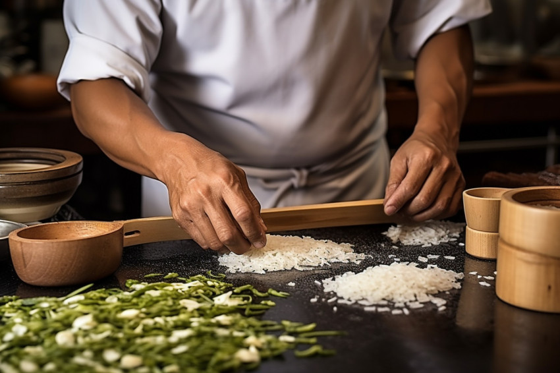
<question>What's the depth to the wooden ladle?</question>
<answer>roughly 1.50 m</answer>
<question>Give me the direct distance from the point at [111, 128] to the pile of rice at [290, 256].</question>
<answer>roughly 0.34 m</answer>
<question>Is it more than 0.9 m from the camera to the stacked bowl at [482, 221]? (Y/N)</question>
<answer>Y</answer>
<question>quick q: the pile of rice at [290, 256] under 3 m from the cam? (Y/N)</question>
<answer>Y</answer>
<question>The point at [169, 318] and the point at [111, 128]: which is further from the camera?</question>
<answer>the point at [111, 128]</answer>
